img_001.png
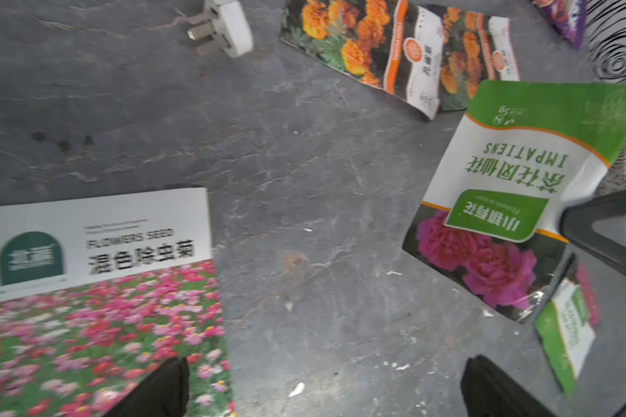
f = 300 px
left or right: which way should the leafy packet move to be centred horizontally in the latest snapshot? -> Left.
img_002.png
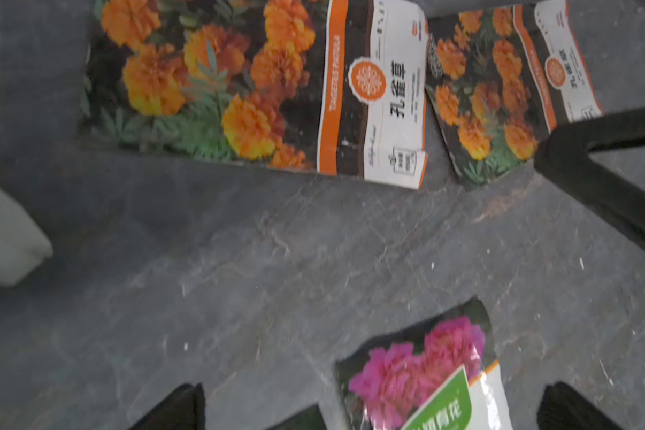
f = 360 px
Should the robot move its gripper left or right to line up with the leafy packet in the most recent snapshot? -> Right.
